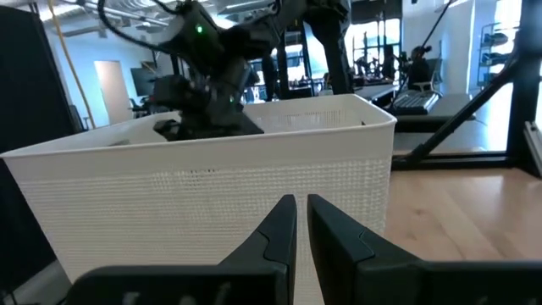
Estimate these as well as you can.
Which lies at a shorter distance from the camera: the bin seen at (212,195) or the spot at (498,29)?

It's the bin seen at (212,195).

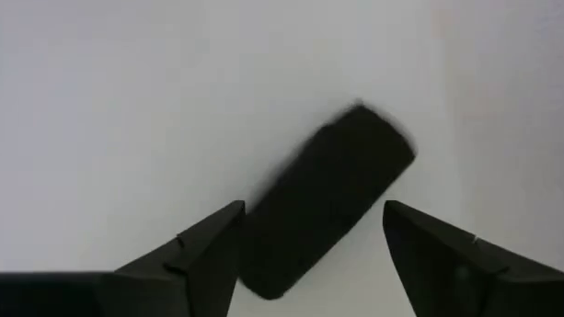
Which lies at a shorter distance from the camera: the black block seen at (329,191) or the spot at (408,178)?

It's the black block seen at (329,191).

